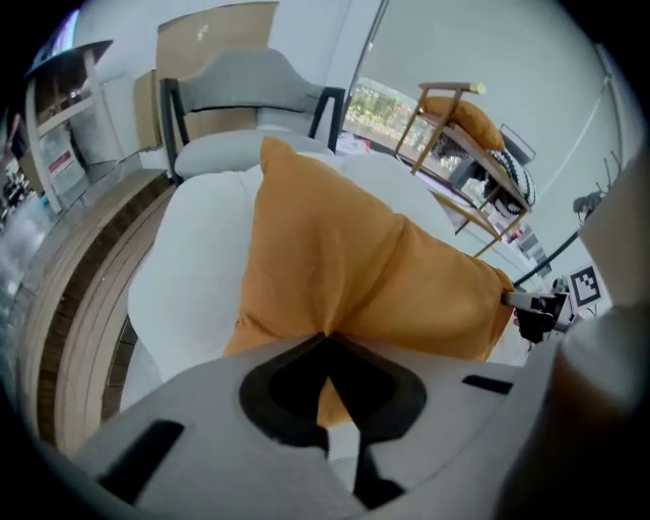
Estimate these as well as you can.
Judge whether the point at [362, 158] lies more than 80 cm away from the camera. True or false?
false
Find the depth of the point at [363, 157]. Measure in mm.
approximately 358 mm
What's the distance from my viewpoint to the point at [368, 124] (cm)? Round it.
approximately 71 cm
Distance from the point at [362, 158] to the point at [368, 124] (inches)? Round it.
approximately 26 in
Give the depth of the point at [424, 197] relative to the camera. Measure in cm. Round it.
approximately 39 cm
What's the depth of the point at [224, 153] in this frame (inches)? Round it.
approximately 10 in
